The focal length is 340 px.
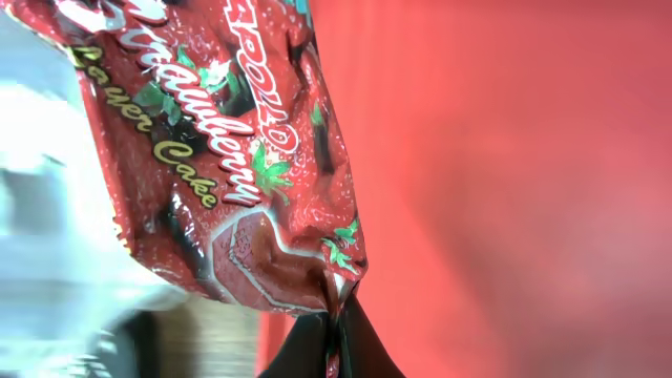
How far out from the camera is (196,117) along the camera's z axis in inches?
3.20

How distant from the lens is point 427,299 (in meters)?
0.229

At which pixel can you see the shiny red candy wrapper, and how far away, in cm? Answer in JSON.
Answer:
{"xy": [232, 158], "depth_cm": 8.3}

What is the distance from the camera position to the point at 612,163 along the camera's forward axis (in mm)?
228

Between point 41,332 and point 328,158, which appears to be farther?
point 41,332

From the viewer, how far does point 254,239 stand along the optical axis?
83 millimetres

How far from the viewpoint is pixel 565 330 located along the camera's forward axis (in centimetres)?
22.5

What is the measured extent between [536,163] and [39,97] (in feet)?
1.112

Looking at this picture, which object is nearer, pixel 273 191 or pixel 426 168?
pixel 273 191

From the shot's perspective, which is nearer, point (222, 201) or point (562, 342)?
point (222, 201)

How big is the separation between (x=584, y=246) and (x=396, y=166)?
13.7 centimetres

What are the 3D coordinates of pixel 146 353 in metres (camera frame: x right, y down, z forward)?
(-0.133, 0.114, 0.236)

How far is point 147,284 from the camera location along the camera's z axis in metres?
0.235

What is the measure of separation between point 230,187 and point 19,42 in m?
0.268

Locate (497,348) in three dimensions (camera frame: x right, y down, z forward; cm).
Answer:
(10.8, 10.6, 22.6)

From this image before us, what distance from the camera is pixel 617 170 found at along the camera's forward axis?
0.746 feet

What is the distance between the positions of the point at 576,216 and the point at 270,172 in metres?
0.229

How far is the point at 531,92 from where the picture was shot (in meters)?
0.231
